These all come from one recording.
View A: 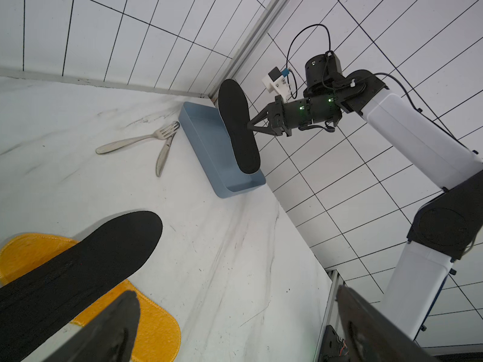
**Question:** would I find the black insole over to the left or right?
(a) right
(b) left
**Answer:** (b)

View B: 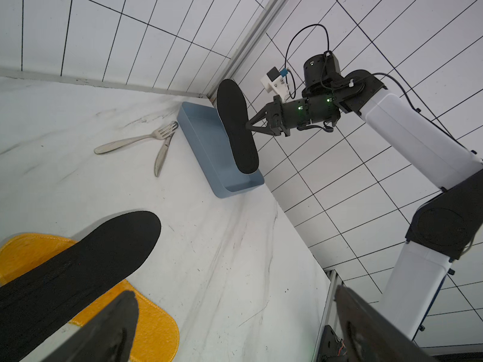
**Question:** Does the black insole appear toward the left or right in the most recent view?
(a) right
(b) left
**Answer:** (b)

